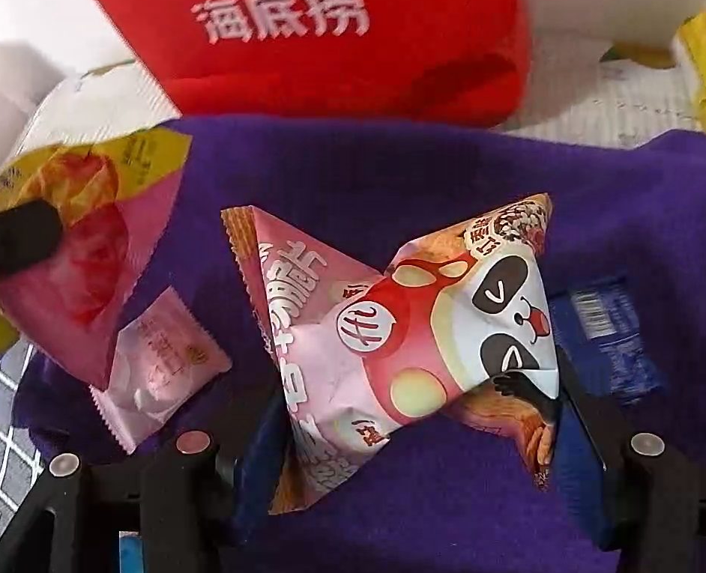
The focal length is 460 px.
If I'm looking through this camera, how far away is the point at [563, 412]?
0.09 m
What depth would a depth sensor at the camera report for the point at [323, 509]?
0.18 m
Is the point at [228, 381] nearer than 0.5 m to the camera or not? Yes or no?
yes
